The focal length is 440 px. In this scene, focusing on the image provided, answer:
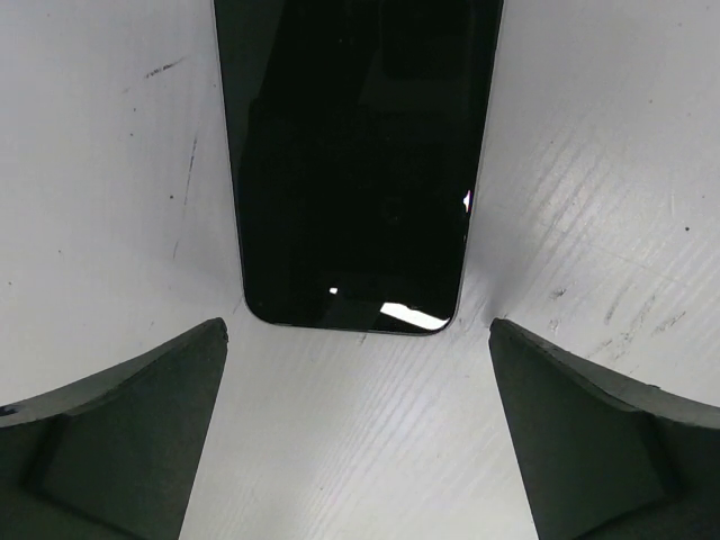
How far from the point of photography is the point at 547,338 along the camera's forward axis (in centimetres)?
15.4

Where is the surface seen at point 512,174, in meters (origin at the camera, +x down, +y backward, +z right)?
(-0.029, -0.126, 0.043)

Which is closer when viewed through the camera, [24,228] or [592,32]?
[592,32]

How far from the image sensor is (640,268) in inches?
5.41

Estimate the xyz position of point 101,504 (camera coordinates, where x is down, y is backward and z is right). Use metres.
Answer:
(0.041, -0.079, -0.047)

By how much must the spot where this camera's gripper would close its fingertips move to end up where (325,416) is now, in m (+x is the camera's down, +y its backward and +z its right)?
(0.042, -0.037, -0.014)

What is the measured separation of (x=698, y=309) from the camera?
143 millimetres

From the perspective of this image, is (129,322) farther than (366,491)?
No

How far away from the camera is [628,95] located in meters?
0.113

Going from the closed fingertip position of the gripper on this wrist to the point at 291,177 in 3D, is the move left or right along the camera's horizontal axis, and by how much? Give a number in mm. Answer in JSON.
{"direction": "left", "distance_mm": 19}

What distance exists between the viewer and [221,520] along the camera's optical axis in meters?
0.236

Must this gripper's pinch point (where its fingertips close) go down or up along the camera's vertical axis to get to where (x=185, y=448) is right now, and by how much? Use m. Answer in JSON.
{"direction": "down", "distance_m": 0.028}

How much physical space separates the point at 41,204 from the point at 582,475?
0.177 metres

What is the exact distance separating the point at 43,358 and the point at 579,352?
0.216m

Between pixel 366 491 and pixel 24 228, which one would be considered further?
pixel 366 491

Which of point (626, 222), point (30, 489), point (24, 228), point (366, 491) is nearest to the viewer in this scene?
point (30, 489)

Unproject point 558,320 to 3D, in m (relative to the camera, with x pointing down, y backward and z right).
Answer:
(0.015, -0.150, 0.067)

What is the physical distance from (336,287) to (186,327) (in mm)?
65

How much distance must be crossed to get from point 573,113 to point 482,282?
57 mm

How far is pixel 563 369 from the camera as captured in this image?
97 millimetres

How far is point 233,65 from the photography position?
0.115 m

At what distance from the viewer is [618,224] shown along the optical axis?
0.131 meters

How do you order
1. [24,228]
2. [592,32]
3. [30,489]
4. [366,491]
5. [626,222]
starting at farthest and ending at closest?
1. [366,491]
2. [24,228]
3. [626,222]
4. [592,32]
5. [30,489]

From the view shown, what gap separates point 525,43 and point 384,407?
0.136m

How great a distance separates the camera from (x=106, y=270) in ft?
0.523

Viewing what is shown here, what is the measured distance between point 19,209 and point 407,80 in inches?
5.43

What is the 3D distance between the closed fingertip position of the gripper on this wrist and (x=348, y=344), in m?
0.018
